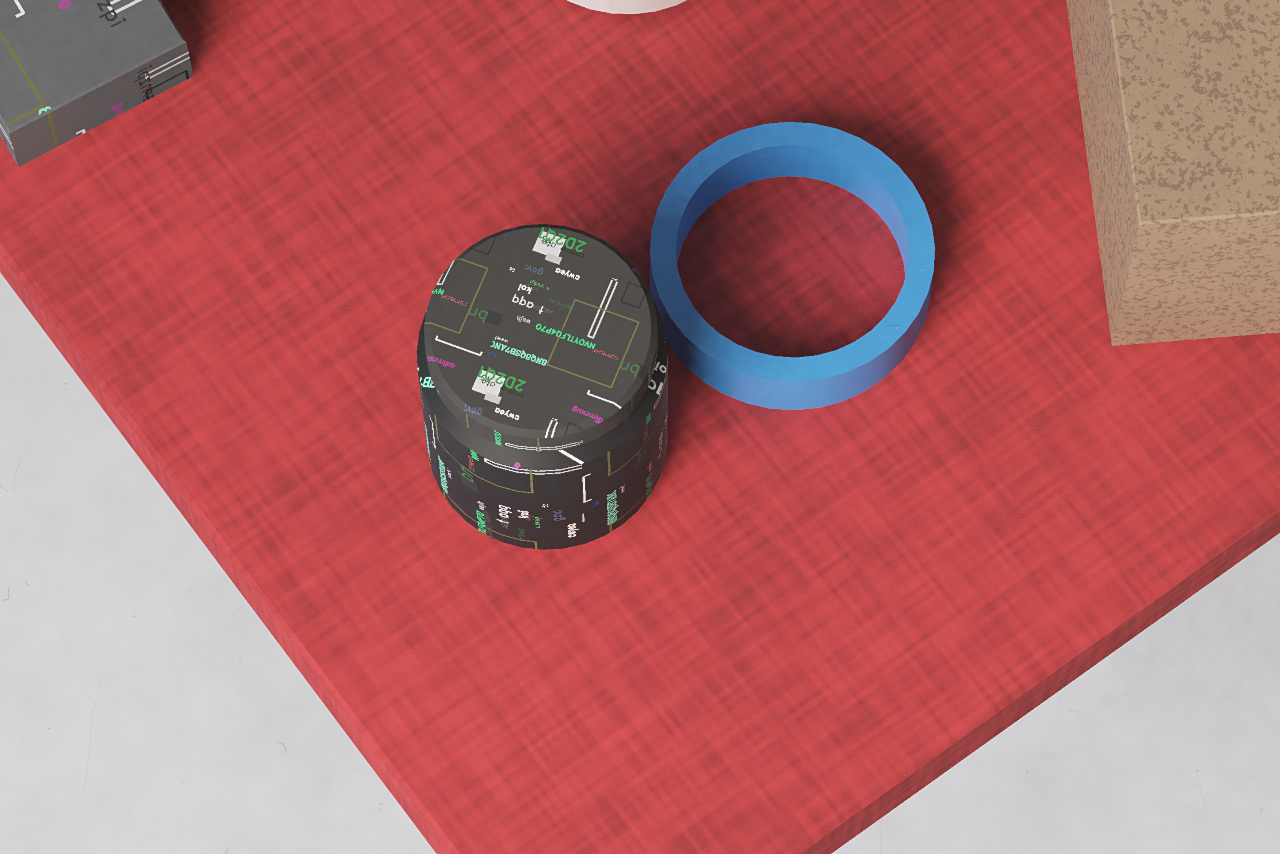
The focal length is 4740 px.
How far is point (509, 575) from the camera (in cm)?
152.8
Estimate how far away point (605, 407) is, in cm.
144.6
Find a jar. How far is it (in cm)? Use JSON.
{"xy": [544, 387], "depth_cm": 144.9}
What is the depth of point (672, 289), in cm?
153.9
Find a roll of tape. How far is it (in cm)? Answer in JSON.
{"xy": [812, 161], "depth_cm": 156.9}
